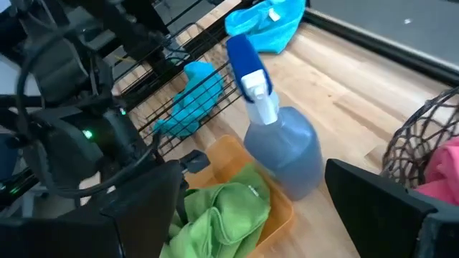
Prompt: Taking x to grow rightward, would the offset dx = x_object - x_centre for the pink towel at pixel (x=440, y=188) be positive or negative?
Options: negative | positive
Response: positive

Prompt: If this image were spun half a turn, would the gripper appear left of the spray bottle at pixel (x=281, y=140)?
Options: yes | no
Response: no

